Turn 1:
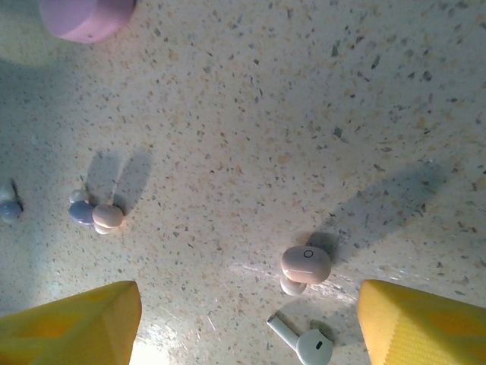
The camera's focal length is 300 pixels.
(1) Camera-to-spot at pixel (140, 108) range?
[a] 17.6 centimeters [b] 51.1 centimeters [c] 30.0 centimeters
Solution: a
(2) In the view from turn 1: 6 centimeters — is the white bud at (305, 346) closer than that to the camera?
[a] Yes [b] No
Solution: b
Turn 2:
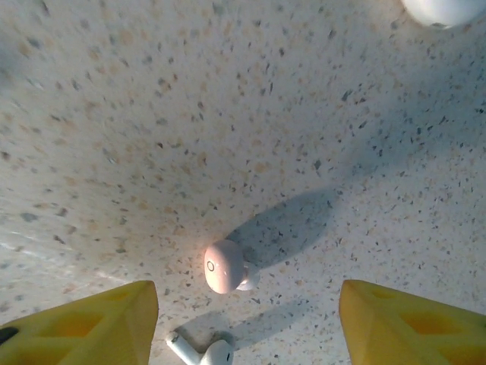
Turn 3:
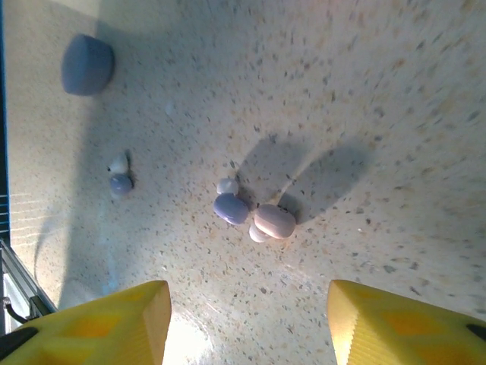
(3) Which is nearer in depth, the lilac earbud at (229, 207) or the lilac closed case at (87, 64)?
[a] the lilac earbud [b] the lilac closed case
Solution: a
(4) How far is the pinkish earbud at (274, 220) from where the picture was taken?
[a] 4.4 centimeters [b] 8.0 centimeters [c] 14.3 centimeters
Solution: c
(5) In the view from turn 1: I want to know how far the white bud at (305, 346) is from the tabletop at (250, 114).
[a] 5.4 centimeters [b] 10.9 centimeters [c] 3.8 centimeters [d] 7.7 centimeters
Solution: b
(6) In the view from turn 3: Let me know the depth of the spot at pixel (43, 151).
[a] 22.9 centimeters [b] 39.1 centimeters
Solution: b
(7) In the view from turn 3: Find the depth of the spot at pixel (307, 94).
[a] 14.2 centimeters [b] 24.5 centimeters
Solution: a
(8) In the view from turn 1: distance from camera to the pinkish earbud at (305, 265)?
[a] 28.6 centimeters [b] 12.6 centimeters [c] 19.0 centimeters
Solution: b
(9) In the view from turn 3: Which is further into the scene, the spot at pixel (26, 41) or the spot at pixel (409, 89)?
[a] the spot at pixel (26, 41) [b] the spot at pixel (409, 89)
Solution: a
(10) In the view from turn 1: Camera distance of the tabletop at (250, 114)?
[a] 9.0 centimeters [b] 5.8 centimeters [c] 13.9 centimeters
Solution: c
